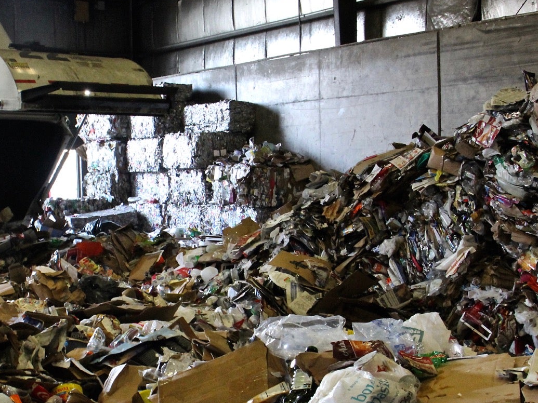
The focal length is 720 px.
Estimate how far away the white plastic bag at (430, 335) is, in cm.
364.3
